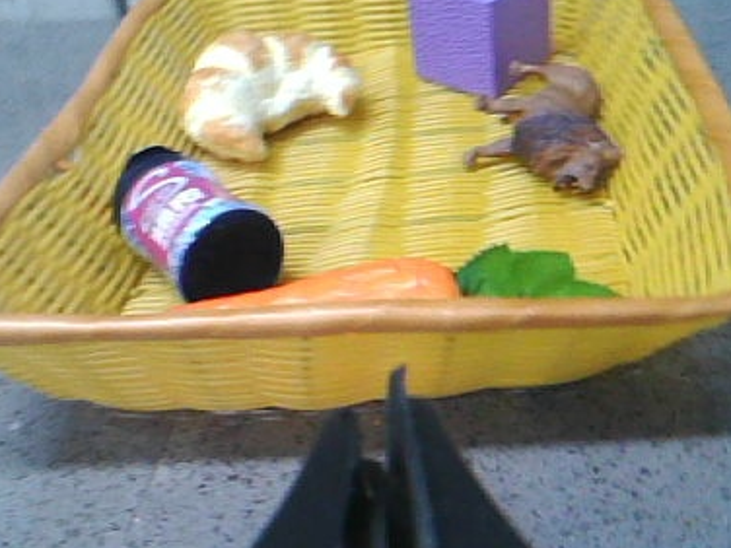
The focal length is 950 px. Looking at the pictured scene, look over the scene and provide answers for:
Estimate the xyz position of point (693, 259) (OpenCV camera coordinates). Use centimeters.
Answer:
(11.7, -0.5, 34.3)

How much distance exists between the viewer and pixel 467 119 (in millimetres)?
528

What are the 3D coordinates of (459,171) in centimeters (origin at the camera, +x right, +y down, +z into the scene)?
(4.8, -5.2, 48.7)

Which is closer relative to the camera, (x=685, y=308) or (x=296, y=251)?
(x=685, y=308)

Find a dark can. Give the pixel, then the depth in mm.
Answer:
[199, 224], 369 mm

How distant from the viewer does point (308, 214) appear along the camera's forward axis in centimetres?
46.5

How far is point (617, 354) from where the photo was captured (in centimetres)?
32.3

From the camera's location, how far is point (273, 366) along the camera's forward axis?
312 millimetres

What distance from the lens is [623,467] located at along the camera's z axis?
0.317 meters

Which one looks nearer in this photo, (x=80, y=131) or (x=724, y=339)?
(x=724, y=339)

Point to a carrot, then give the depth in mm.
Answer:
[343,282], 343 mm

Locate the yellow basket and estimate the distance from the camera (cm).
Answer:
(331, 346), 30.0 cm

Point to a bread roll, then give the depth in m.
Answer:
[261, 90], 0.511 m

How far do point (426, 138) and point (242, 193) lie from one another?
106 millimetres

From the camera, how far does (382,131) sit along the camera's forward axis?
528mm

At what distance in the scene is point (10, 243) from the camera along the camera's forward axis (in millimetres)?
370

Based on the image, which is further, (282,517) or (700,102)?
(700,102)

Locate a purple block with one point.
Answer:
[479,18]

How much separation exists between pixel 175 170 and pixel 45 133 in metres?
0.077

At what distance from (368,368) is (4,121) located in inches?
16.09

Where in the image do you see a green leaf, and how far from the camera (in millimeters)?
[529, 276], 326 millimeters

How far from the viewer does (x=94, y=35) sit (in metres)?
0.751

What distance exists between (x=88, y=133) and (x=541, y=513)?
28.4 centimetres
